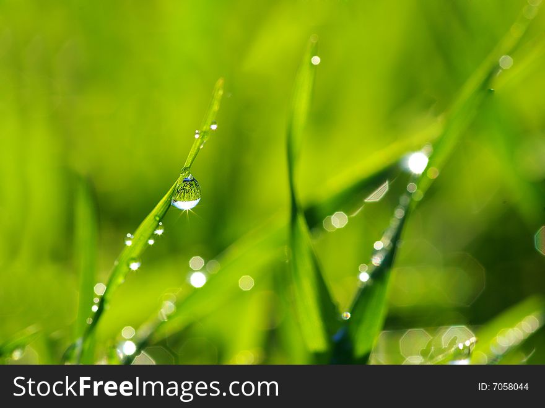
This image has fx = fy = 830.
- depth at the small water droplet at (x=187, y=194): 9.7 cm.
